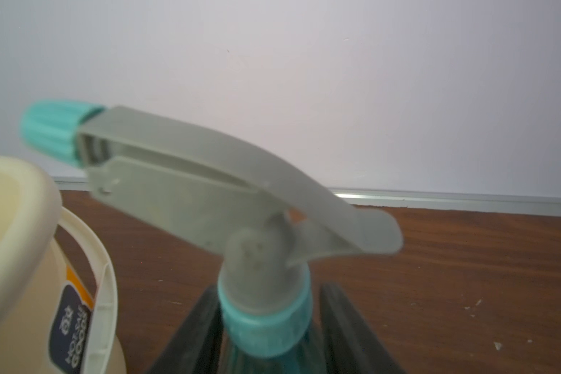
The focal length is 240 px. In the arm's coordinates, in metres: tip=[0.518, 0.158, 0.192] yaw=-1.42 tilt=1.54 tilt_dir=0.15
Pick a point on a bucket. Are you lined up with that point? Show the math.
Bucket: at (16, 173)
Where the gripper would land if lowered vertically: (262, 297)
Gap right in the image: about -0.143 m
Gap up in the image: about 0.060 m
Image right, in the arm's axes = (cos(yaw), sin(yaw)) = (cos(-1.42), sin(-1.42)) = (0.150, -0.989)
Image up, in the arm's axes = (-sin(yaw), cos(yaw)) = (0.989, 0.150)
Move = gap right * image right + gap up * image up = -0.143 * (0.150, -0.989) + 0.060 * (0.989, 0.150) = (0.038, 0.150) m
Goal = tip + move = (0.518, 0.158) + (0.038, 0.150) = (0.556, 0.308) m
Length of the move = sqrt(0.038^2 + 0.150^2) = 0.155 m
Lined up (within 0.02 m)? 0.155 >= 0.02, so no
